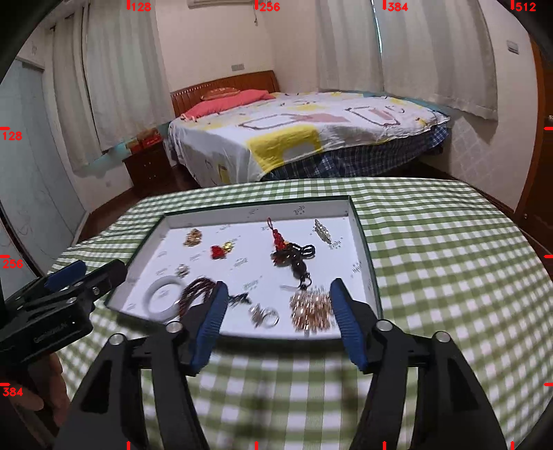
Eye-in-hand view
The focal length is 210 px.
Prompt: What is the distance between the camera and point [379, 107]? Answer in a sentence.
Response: Its depth is about 90.3 cm.

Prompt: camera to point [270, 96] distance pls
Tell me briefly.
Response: Somewhere near 189.0 cm.

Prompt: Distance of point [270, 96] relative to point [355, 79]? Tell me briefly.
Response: Somewhere around 91.9 cm.

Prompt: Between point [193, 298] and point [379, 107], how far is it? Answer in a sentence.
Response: I'd say 119.1 cm.

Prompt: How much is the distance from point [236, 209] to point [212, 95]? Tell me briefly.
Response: Approximately 209.3 cm.

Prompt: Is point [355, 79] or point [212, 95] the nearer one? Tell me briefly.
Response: Closer: point [355, 79]

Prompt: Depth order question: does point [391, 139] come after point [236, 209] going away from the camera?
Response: yep

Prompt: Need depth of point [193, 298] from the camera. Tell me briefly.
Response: Roughly 23.1 cm from the viewpoint.

